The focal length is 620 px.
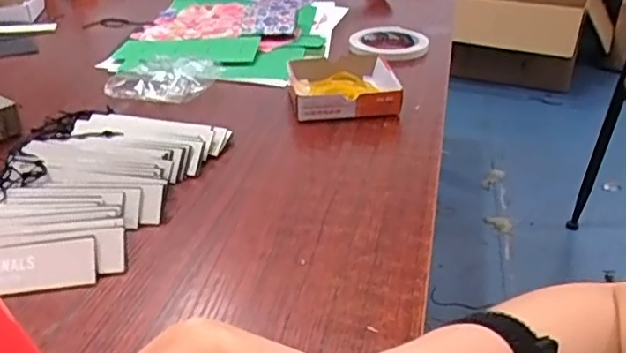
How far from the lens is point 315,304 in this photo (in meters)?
0.401

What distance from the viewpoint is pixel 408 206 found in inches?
19.75

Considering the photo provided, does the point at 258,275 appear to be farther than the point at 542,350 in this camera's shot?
Yes

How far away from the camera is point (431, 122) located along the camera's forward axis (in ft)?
2.123

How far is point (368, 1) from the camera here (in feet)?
3.509

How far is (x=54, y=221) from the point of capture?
0.446 meters

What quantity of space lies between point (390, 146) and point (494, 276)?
1263 millimetres

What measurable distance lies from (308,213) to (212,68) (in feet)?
1.015

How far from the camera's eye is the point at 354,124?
2.081 ft

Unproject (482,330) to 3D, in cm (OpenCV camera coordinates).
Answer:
(7.7, 7.0, 28.1)

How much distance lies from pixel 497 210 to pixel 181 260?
1.694 m

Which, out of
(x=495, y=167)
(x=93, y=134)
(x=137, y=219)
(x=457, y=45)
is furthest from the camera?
(x=457, y=45)

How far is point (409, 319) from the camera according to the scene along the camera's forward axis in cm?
39.0

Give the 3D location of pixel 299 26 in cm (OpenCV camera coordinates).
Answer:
(-1.9, -21.1, 87.1)

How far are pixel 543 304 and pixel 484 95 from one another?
8.553 ft

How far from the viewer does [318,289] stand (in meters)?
0.414

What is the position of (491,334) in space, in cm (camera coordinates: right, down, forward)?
(8.0, 7.1, 27.8)

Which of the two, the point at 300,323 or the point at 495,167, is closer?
the point at 300,323

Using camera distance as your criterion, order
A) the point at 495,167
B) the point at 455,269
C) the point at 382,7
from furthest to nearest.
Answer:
the point at 495,167
the point at 455,269
the point at 382,7

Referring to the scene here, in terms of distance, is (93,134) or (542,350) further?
(93,134)

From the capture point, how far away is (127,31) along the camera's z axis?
90.1 centimetres

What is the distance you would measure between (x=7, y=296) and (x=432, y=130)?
40.8cm

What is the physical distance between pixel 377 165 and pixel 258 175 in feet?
0.351
